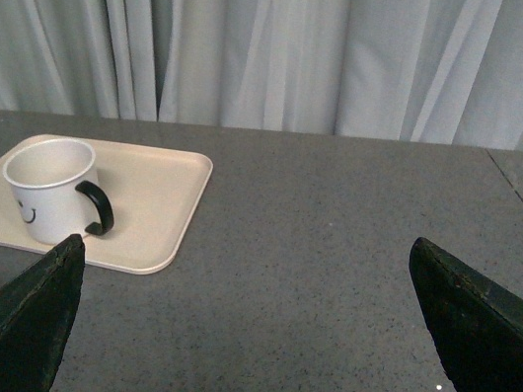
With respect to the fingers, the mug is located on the left.
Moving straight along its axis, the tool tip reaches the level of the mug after 10 in.
